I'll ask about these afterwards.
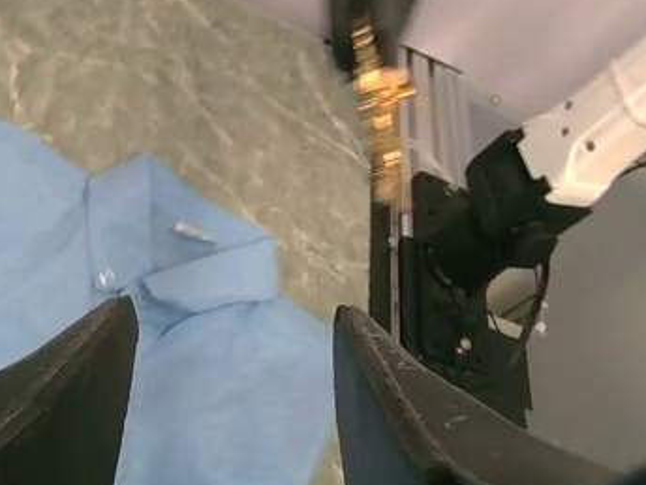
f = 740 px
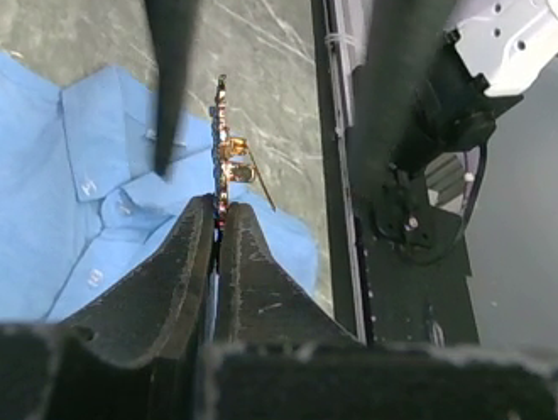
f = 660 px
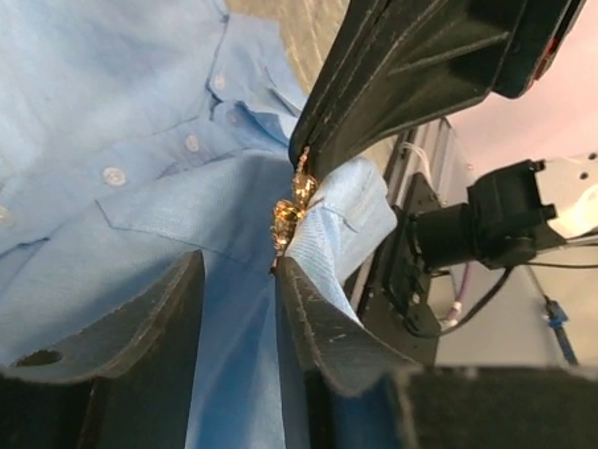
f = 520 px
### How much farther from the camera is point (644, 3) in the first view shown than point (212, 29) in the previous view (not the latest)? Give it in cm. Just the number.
17.3

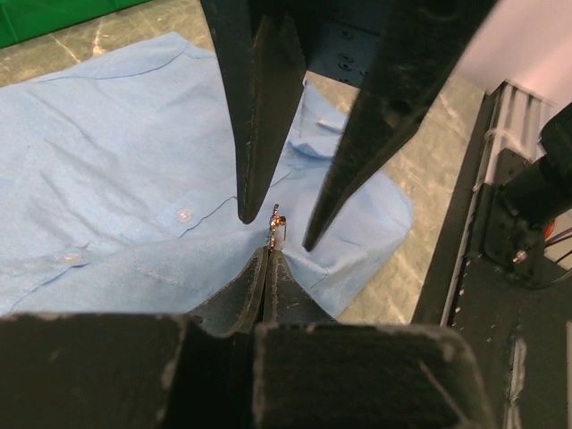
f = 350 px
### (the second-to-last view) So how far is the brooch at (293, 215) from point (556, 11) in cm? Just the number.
10.2

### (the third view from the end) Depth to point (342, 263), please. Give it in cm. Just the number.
56.7

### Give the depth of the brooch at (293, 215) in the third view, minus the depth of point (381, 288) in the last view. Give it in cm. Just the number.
-16.1

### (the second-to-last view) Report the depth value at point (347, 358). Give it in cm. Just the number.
7.8

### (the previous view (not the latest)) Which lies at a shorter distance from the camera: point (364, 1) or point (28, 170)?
point (364, 1)

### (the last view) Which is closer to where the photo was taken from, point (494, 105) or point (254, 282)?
point (254, 282)

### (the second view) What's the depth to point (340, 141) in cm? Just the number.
63.5

